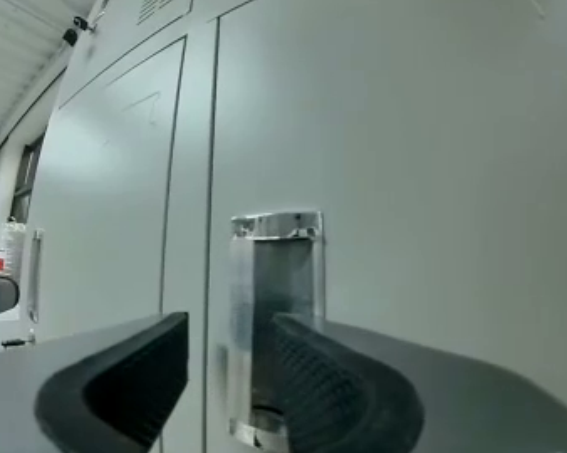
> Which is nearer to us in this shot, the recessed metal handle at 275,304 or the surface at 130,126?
The recessed metal handle at 275,304.
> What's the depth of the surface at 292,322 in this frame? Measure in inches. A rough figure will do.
4 inches.
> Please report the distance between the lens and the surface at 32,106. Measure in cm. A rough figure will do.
160 centimetres.
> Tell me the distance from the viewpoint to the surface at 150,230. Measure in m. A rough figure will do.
0.14 metres.
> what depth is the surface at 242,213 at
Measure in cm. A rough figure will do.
12 centimetres.
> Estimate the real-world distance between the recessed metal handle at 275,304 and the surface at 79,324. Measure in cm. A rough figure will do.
16 centimetres.
